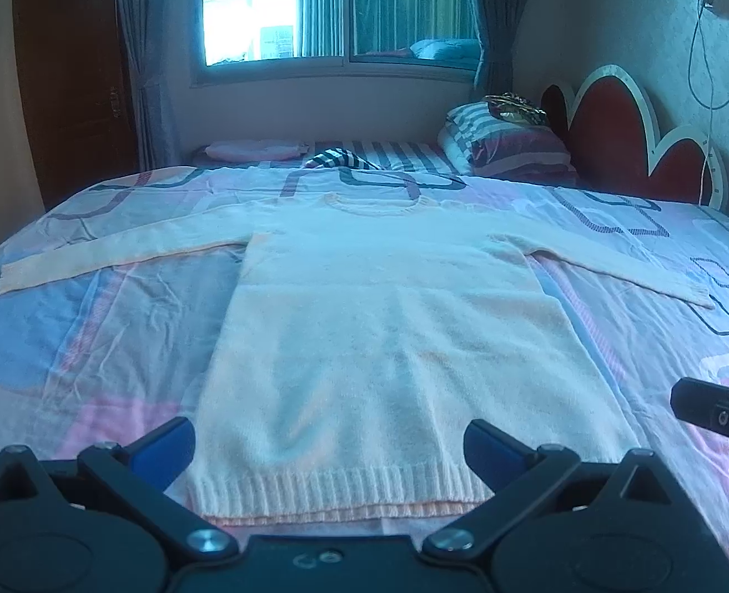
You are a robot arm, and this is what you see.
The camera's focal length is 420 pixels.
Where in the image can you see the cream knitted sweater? (386, 325)
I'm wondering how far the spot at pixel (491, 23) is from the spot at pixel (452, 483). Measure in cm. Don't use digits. Two hundred thirty-seven centimetres
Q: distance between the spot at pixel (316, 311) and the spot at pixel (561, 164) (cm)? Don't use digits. One hundred sixty-three centimetres
